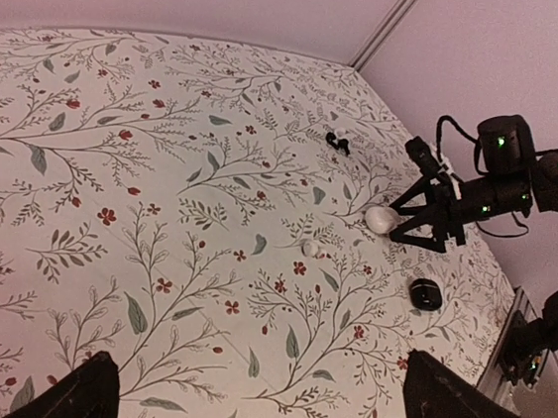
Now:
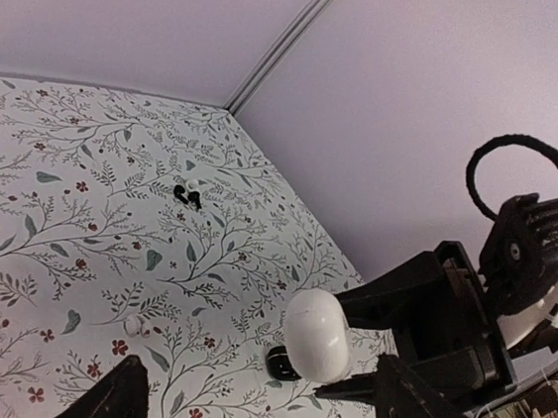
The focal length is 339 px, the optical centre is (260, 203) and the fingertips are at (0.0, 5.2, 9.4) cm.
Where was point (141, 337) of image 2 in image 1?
[316, 260]
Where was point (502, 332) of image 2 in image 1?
out of view
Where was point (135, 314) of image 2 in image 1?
[311, 240]
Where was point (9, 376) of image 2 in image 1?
[208, 291]
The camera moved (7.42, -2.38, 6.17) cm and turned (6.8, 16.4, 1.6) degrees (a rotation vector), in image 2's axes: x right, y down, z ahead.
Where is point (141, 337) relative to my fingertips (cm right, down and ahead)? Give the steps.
Same point in image 1: (316, 260)
Lens distortion: too large to triangulate
Estimated depth ≈ 29.6 cm
Right of the camera ≈ -11.5 cm
Down from the camera ≈ 13.0 cm
Offset = (right, down, depth) - fingertips = (-11.5, 13.0, 29.6) - (0.0, 5.2, 9.4) = (-11.5, 7.8, 20.2) cm
Is that point where the fingertips would close? no
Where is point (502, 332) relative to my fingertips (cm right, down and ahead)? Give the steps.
Same point in image 1: out of view, so can't triangulate
Estimated depth ≈ 15.0 cm
Right of the camera ≈ 13.8 cm
Down from the camera ≈ 7.4 cm
Offset = (right, down, depth) - fingertips = (13.8, 7.4, 15.0) - (0.0, 5.2, 9.4) = (13.8, 2.2, 5.6) cm
Is that point where the fingertips would close? no
